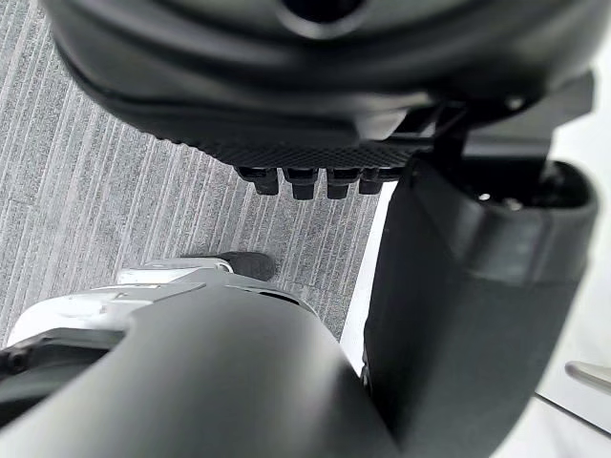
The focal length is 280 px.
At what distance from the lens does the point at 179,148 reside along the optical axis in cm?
52.1

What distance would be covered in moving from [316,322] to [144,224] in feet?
1.742

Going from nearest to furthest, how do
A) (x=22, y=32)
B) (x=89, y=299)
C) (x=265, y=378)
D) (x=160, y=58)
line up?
1. (x=160, y=58)
2. (x=265, y=378)
3. (x=89, y=299)
4. (x=22, y=32)

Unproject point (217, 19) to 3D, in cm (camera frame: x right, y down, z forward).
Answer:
(-1.4, -3.0, 3.8)

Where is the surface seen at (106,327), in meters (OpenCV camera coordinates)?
(-0.066, 0.026, 0.087)

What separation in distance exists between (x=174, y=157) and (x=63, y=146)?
0.590ft

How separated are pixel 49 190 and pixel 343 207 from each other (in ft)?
1.746

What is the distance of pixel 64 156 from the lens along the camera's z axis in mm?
486

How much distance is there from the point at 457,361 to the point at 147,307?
88 millimetres

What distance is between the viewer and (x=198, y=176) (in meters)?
0.532

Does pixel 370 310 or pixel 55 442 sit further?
pixel 370 310

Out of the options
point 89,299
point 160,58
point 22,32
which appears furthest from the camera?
point 22,32

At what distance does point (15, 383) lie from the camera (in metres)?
0.064

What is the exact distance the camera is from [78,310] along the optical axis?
110 millimetres

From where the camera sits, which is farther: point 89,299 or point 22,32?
point 22,32

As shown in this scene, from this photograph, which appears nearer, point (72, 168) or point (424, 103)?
point (424, 103)

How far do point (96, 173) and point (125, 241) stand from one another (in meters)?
0.128

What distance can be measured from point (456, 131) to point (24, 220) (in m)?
0.689

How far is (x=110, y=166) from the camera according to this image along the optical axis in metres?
0.502

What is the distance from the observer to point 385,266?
0.216 feet

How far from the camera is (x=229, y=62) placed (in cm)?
4.3

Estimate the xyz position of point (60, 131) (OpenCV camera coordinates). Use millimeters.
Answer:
(-446, -191, 482)

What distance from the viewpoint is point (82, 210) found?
0.499 metres
